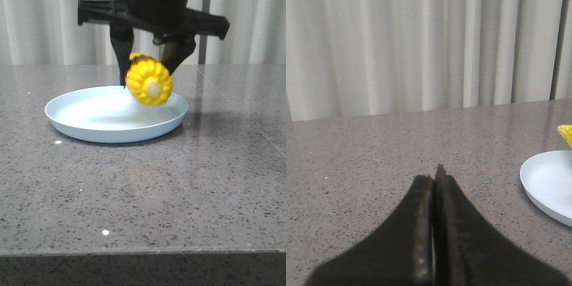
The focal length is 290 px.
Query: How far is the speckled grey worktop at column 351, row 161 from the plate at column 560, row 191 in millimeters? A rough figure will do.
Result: 336 mm
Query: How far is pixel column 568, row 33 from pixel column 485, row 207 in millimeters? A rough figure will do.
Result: 583 mm
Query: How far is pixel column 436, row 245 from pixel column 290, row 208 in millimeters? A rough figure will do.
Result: 356 mm
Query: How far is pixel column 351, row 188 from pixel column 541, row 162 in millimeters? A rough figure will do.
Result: 294 mm
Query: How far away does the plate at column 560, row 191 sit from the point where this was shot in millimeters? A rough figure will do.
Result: 409 mm
